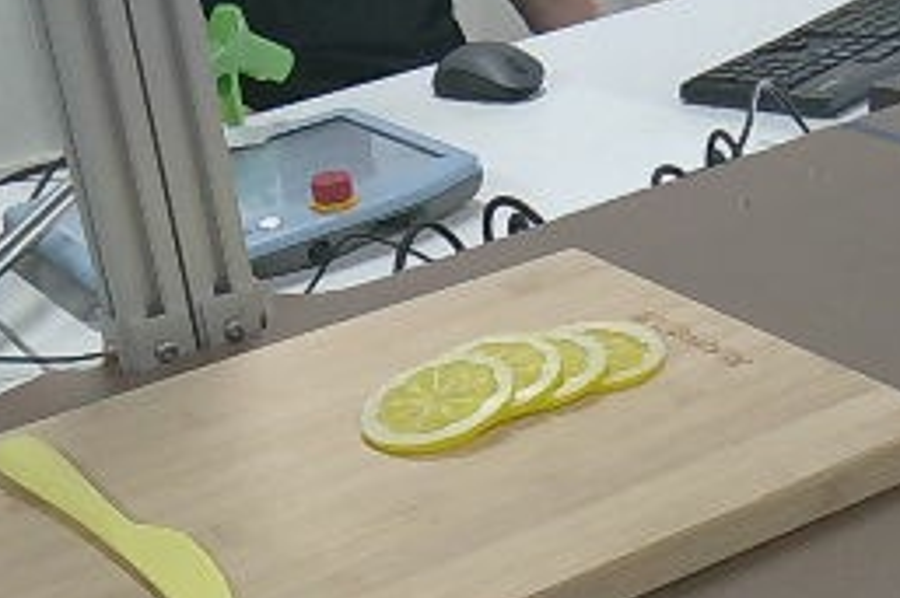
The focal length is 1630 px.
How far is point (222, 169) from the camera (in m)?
0.681
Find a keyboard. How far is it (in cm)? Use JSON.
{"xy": [880, 36], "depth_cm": 135.2}
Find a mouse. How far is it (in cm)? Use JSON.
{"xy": [492, 71], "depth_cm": 139.8}
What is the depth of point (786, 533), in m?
0.531
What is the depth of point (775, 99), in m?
1.268
